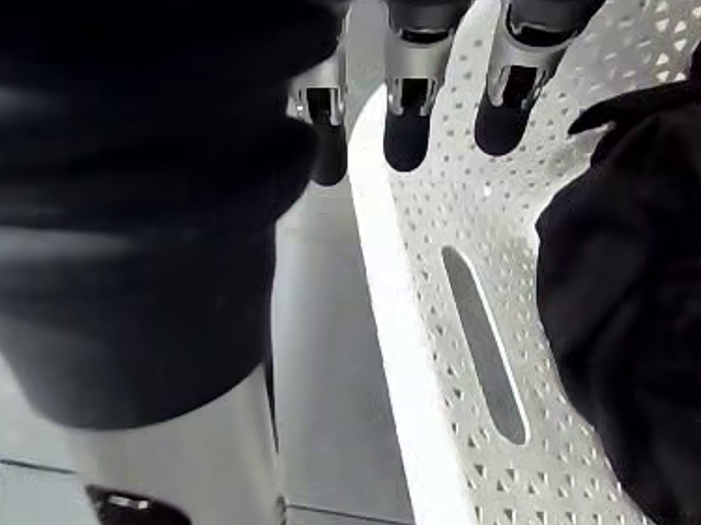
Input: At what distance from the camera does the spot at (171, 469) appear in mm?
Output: 68
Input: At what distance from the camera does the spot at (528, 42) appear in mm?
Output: 134
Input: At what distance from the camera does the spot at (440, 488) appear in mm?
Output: 219
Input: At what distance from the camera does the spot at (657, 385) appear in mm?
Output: 255
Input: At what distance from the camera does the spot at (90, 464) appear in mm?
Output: 67
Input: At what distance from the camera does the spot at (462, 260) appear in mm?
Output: 304
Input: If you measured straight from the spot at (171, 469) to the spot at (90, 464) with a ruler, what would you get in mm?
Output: 9
